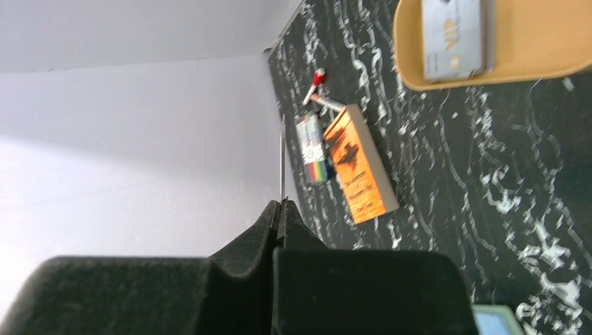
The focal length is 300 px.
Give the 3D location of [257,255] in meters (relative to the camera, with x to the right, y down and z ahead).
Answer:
(-0.010, 0.022, 0.077)

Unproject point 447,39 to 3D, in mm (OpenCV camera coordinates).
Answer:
(142, -124, 284)

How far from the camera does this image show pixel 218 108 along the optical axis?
814 mm

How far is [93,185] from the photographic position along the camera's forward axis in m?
0.700

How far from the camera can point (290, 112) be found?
0.749 meters

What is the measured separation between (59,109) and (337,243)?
0.701m

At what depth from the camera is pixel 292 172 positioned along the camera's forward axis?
0.827m

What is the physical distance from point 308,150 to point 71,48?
0.541m

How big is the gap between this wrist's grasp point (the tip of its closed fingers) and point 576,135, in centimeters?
24.0

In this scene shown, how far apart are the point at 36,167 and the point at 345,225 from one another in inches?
27.04

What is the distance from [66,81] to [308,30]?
574 mm

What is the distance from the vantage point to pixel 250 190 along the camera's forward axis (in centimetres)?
82.9

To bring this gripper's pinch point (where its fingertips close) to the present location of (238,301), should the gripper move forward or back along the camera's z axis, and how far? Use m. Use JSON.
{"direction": "back", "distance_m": 0.100}

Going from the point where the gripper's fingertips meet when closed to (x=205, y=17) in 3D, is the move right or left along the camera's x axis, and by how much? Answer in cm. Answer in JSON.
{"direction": "left", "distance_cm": 18.0}

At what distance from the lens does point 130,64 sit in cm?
74.7

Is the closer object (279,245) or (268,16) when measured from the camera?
(279,245)

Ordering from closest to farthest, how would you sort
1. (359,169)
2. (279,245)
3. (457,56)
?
(279,245)
(457,56)
(359,169)

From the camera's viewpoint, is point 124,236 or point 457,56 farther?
point 124,236

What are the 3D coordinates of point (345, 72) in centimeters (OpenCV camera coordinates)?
(8.1, -16.0, 49.5)

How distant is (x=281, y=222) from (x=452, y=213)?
12.18 inches

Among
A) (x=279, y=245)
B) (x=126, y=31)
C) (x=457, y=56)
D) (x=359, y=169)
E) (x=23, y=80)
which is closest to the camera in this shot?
(x=279, y=245)

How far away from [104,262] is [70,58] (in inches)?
32.85

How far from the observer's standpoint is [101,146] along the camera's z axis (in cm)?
71.1

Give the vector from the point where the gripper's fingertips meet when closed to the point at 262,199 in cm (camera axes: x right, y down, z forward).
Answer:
(-8.5, 6.2, 68.9)

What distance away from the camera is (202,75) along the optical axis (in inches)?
31.71

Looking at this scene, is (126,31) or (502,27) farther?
(126,31)

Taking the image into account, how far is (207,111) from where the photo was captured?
803 millimetres
